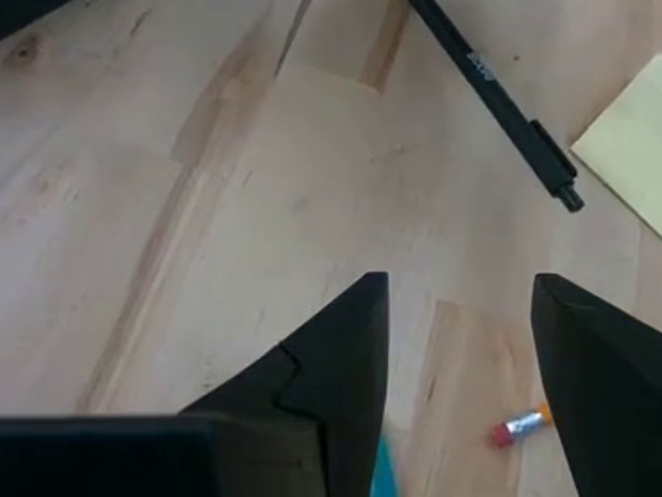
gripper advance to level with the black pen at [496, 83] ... 176 millimetres.
